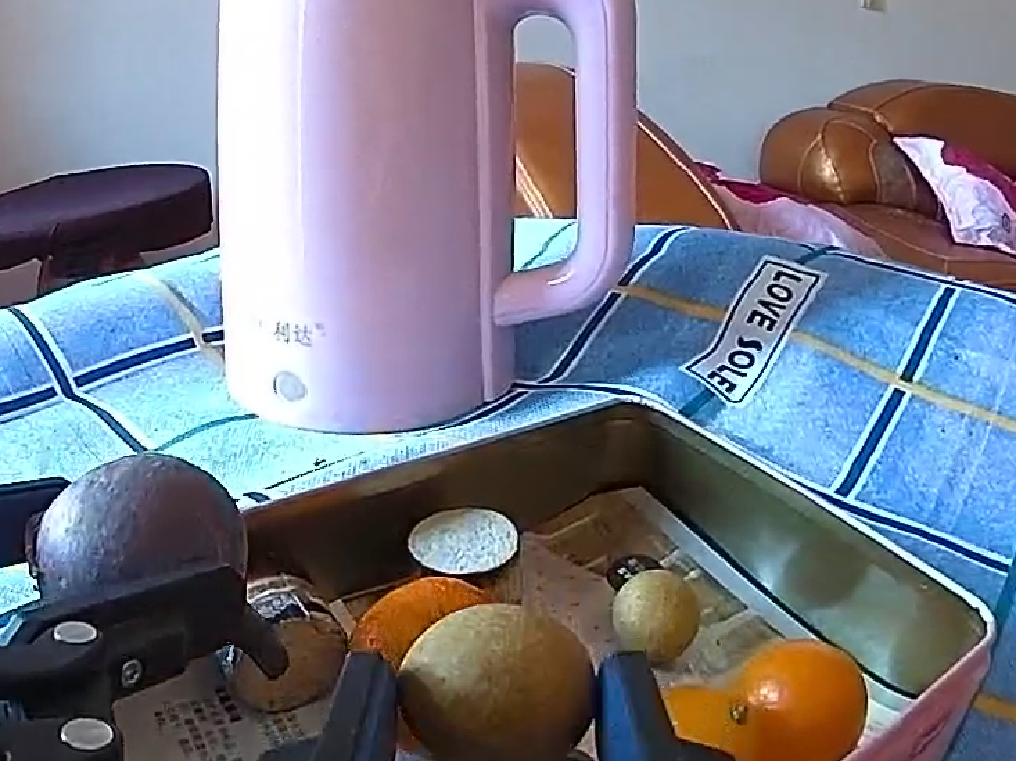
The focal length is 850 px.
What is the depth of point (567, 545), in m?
0.284
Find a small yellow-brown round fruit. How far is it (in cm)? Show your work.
Location: (659, 611)
Endpoints: (614, 597), (697, 630)
Span in pixels = sqrt((697 - 614)^2 + (630 - 597)^2) = 89 px
True span ≈ 2.5 cm
Distance from the camera = focal length * true span / span in pixels = 850 * 2.5 / 89 = 23.9 cm
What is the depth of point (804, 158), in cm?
218.8
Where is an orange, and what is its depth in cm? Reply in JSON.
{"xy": [806, 692], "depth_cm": 18.1}
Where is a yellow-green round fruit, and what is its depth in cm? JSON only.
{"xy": [496, 686], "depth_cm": 11.5}
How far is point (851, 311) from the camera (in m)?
0.378
